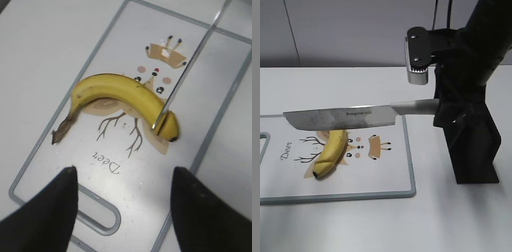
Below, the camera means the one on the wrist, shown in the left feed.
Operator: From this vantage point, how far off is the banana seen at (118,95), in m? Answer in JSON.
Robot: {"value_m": 0.359}
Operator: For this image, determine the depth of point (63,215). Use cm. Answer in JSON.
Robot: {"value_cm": 9.7}
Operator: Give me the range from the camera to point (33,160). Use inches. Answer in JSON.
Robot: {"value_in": 15.3}
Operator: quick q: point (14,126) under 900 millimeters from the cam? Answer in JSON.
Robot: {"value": true}
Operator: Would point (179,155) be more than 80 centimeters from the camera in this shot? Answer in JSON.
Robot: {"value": false}
